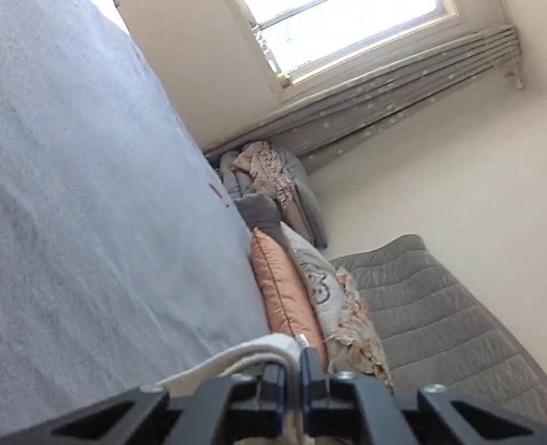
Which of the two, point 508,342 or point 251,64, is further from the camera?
point 251,64

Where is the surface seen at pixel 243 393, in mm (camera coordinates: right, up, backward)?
(-8, -43, -97)

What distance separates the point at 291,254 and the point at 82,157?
33.95 inches

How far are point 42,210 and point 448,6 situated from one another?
2.889 m

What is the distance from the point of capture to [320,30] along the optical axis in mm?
2490

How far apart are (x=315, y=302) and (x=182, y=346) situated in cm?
59.7

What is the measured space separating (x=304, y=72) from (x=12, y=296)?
251.1cm

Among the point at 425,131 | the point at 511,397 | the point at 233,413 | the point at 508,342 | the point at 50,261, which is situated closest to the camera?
the point at 233,413

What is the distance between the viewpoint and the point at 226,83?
2347mm

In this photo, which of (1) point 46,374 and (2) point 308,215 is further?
(2) point 308,215

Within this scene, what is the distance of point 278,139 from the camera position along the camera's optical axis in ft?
8.247

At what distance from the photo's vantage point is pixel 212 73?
2.307 m

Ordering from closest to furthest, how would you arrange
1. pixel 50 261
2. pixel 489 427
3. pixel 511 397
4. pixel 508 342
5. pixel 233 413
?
pixel 489 427, pixel 233 413, pixel 50 261, pixel 511 397, pixel 508 342

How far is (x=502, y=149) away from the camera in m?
2.149

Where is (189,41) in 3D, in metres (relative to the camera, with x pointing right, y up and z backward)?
(-0.491, 1.053, -2.205)

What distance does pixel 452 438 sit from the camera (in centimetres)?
6.7

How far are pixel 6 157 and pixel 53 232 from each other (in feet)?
0.281

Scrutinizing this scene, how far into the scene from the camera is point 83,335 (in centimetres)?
31.7

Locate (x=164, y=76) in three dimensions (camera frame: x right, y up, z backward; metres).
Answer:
(-0.634, 0.853, -2.242)

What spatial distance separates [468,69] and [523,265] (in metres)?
1.577

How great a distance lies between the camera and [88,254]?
393 mm

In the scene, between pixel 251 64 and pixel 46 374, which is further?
pixel 251 64

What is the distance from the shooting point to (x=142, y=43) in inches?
84.36
